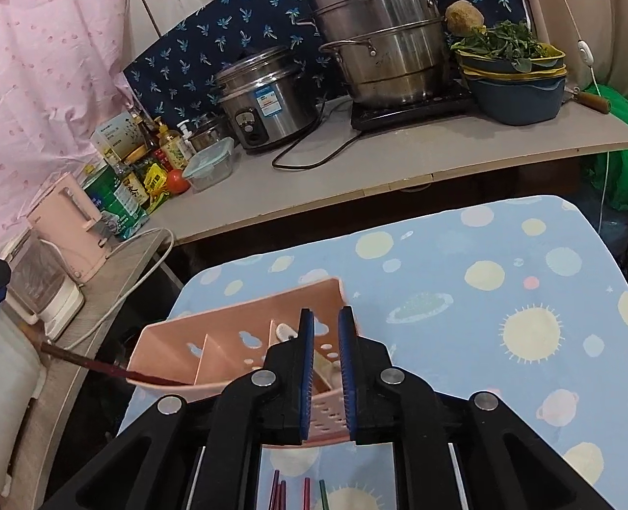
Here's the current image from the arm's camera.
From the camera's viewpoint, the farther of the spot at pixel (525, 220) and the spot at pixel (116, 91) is the spot at pixel (116, 91).
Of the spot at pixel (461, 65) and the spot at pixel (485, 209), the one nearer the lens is the spot at pixel (485, 209).
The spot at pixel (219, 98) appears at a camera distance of 28.3 in.
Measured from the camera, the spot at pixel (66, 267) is 22.4 in away.
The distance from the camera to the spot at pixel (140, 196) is 34.3 in.
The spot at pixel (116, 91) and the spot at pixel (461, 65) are 46.3 in apart.
